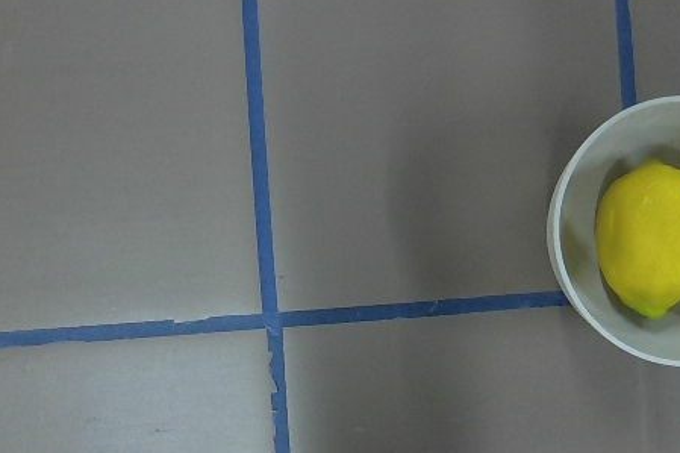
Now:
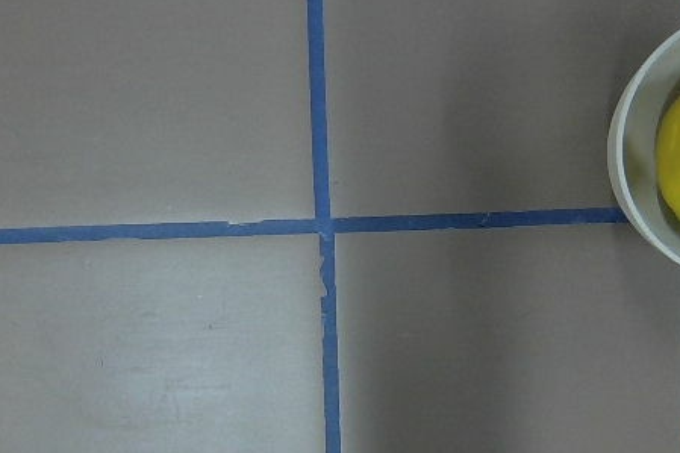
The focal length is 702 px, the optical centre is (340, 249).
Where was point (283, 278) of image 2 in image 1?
[232, 375]
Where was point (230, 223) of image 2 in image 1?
[176, 322]
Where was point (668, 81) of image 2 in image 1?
[603, 166]
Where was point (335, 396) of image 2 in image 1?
out of view
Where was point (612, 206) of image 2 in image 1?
[557, 290]
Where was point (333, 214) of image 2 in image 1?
[281, 308]
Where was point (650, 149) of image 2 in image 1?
[590, 232]
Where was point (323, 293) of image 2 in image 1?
[273, 389]
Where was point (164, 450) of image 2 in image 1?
out of view
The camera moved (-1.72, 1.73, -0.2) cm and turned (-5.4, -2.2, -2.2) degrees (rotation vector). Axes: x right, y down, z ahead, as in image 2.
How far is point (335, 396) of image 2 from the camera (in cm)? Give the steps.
Same point in image 1: out of view, so can't triangulate
Depth ~ 46.7 cm
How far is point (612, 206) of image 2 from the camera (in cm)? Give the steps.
Same point in image 1: (557, 290)
Lens distortion: small
Without the rotation = (557, 290) rotated by (5.4, 2.2, 2.2) degrees = (586, 233)
Parallax in y = 233 - 206 = 27 px
Pixels from centre = 233 - 249 = -16 px
Depth = (focal length * move down - pixels from centre * move ahead) / parallax = (702 * 1.73 - (-16) * (-0.2)) / 27 = (1214.46 - 3.2) / 27 = 1211.26 / 27 = 44.9 cm
